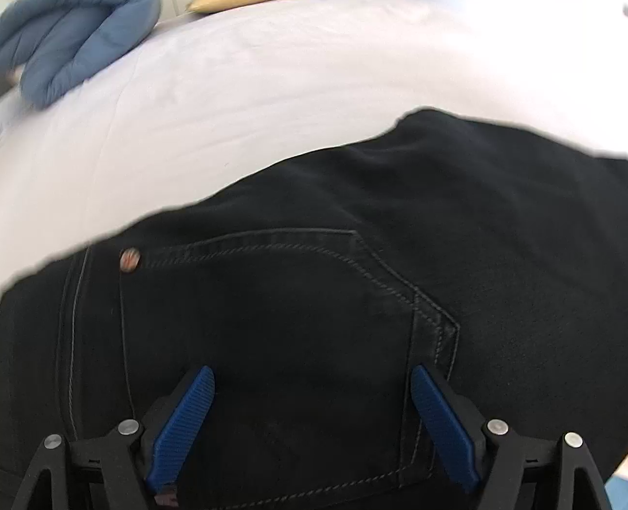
quick q: the stitched back pocket at column 286, row 318 farther from cam than the white bed sheet at column 261, row 94? Yes or no? Answer: no
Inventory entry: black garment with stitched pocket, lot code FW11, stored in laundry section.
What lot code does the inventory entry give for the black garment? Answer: The lot code given is FW11.
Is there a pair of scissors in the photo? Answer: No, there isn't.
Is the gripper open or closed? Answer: The gripper is open, with a wide gap between its two fingers.
How much distance separates the camera from the copper rivet at column 130, row 260? Answer: 0.126m
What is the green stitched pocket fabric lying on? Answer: The fabric with the stitched pocket is black, not green, and it is lying on a white cloth surface.
